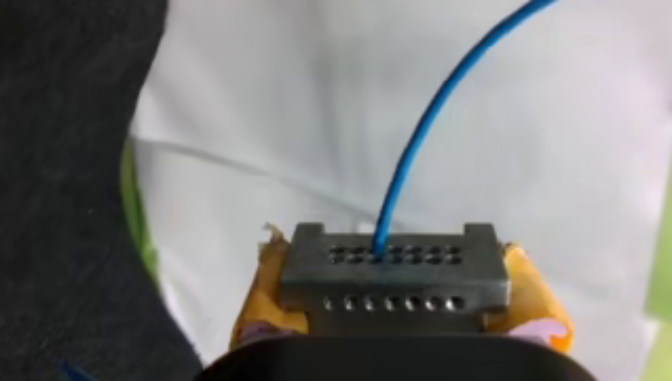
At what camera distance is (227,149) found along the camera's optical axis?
0.464 meters

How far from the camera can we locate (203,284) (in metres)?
0.543

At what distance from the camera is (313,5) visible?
0.377m

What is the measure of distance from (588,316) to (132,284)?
0.362m

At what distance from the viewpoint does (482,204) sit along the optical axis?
36.7 centimetres

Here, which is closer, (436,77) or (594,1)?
(594,1)

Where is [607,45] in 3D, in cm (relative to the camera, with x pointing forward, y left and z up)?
(29.6, -13.0, 6.9)

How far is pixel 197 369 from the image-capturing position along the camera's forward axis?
57.9cm

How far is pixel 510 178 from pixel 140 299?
13.44 inches

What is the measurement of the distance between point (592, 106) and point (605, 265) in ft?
0.297

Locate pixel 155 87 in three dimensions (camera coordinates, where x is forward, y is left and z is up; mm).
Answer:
(473, 131, 74)

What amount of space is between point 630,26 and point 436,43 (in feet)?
0.329

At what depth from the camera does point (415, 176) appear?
0.386 metres

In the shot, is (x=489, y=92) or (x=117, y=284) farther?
(x=117, y=284)

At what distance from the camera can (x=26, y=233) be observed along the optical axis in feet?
1.468

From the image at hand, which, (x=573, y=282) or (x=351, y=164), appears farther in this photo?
(x=351, y=164)

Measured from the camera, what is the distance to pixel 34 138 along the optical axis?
0.401 meters
